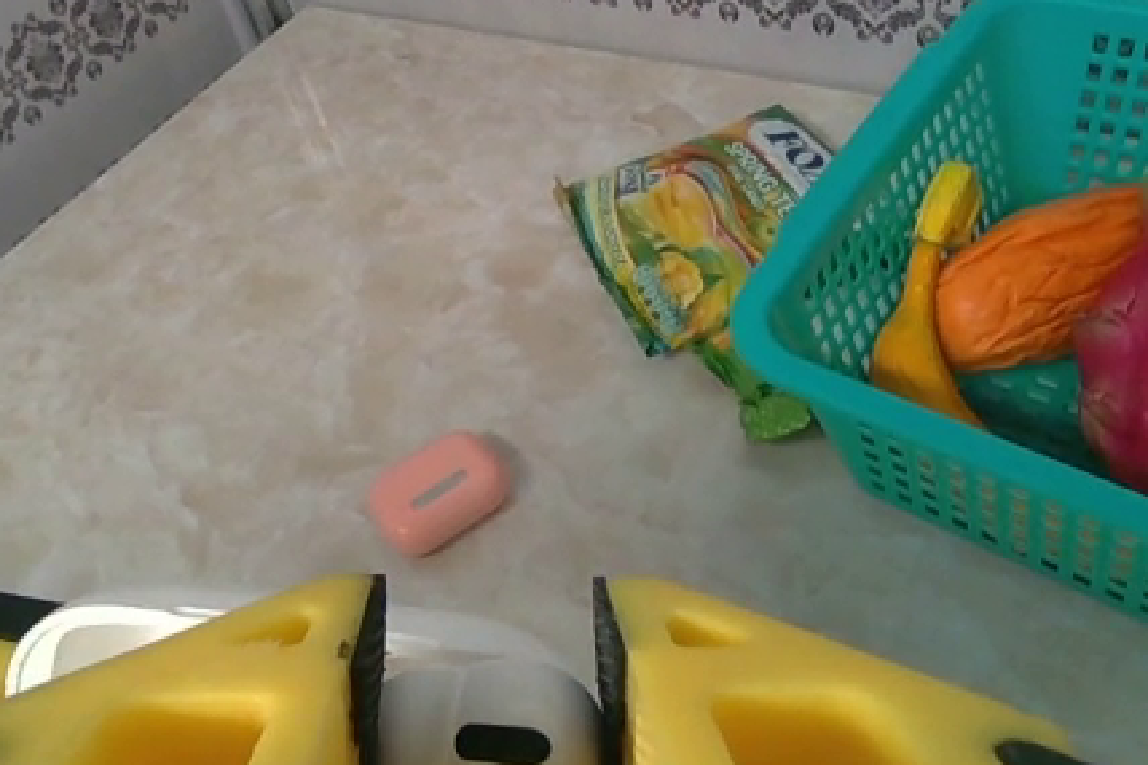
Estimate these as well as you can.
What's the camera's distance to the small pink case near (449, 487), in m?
0.456 meters.
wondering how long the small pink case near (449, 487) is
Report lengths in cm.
6.0 centimeters.
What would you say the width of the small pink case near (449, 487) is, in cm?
4.0 centimeters.
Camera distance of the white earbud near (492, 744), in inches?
3.2 inches.
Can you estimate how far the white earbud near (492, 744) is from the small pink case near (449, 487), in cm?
38.1 centimeters.
